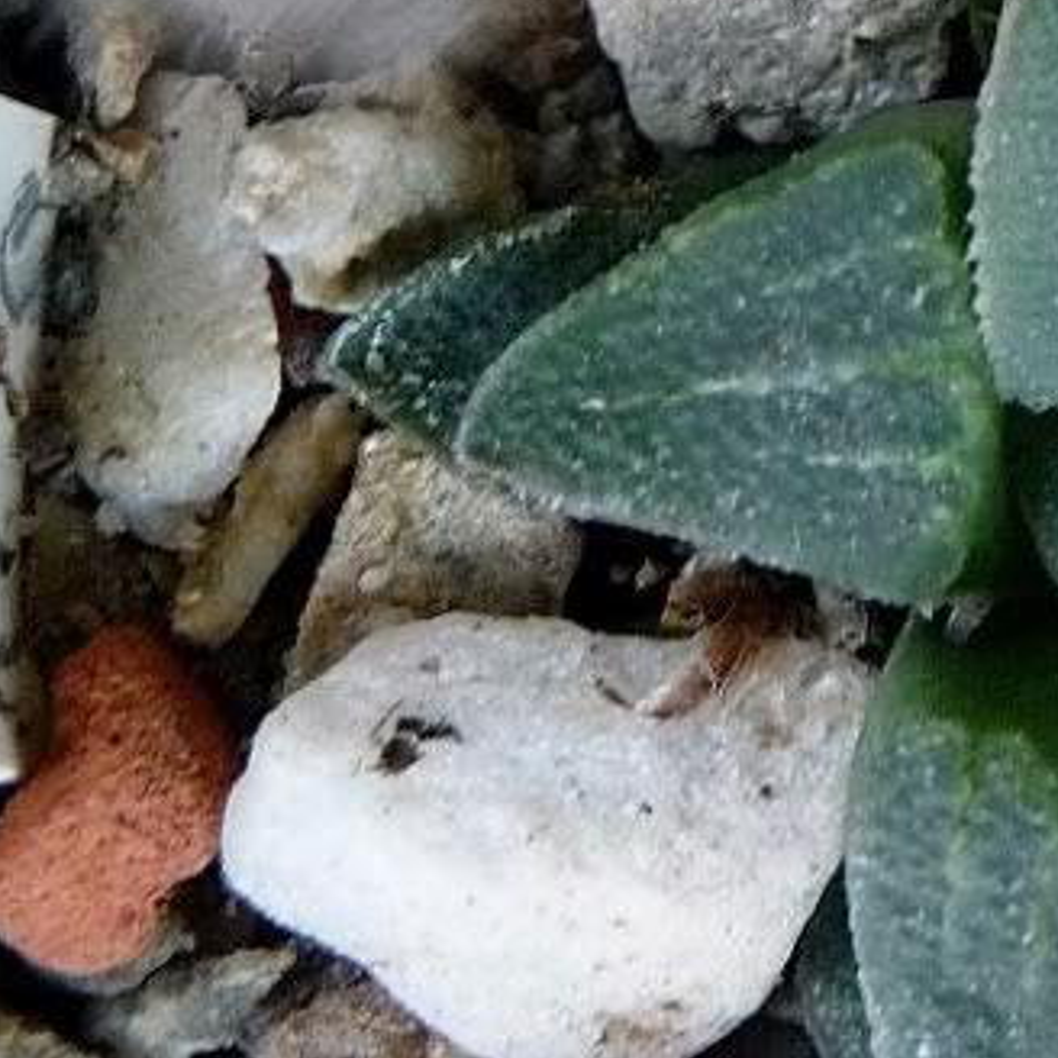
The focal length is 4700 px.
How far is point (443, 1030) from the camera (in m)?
0.128
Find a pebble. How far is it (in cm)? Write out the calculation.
Location: (553, 837)
Endpoints: (230, 817), (837, 849)
Apparent span = sqrt((837 - 230)^2 + (849 - 817)^2) = 608 px
True span ≈ 1.6 cm
Depth = focal length * true span / apparent span = 4700 * 1.6 / 608 = 12.4 cm
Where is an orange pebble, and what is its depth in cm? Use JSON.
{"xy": [108, 811], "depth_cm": 12.7}
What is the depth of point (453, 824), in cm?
12.4
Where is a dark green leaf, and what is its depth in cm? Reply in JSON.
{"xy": [1043, 904], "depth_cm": 11.6}
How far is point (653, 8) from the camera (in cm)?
12.9
